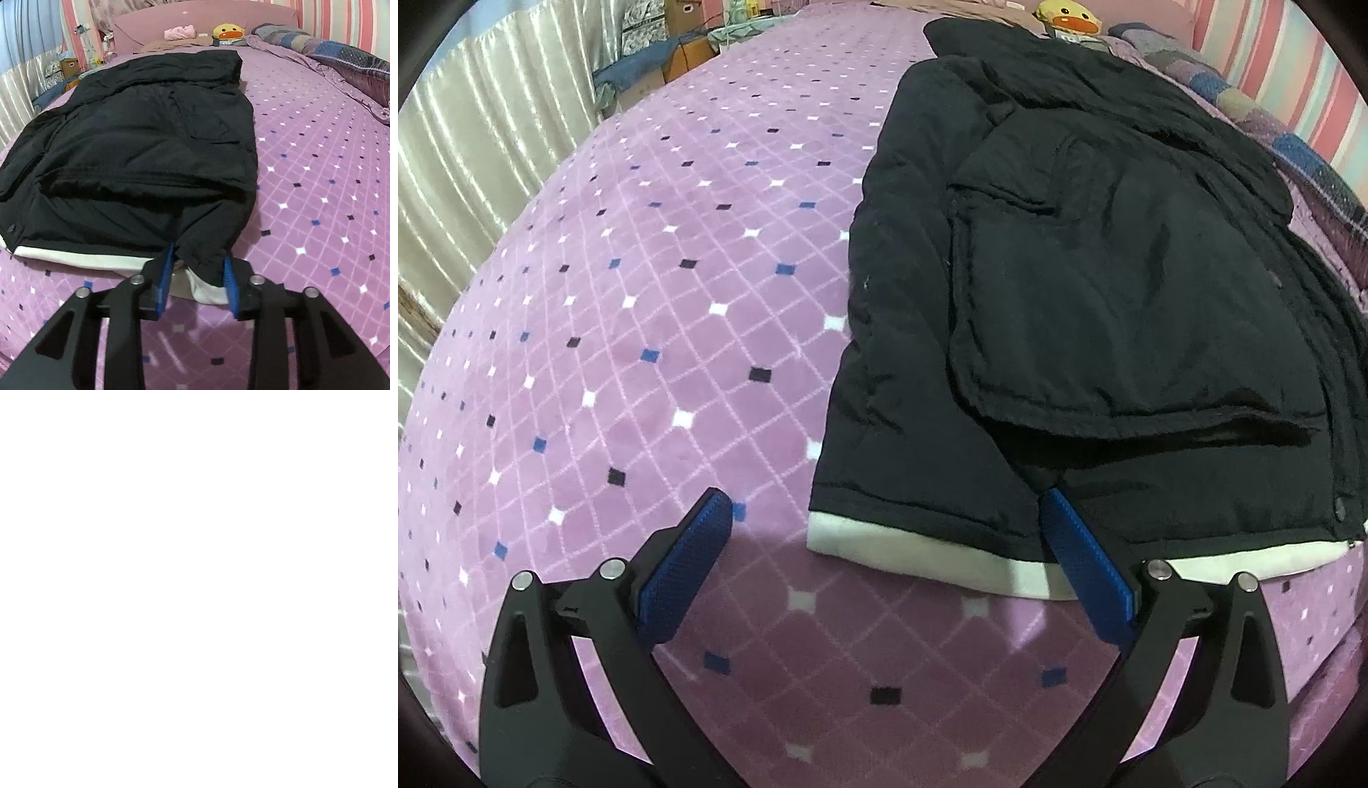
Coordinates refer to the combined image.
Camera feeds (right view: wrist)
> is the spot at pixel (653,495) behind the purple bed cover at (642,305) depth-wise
nope
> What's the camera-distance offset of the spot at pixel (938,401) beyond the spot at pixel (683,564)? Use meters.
0.041
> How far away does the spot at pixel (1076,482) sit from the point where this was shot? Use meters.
0.111
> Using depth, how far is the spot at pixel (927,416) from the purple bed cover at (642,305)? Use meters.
0.132
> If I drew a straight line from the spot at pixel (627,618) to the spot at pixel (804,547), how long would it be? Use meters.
0.056
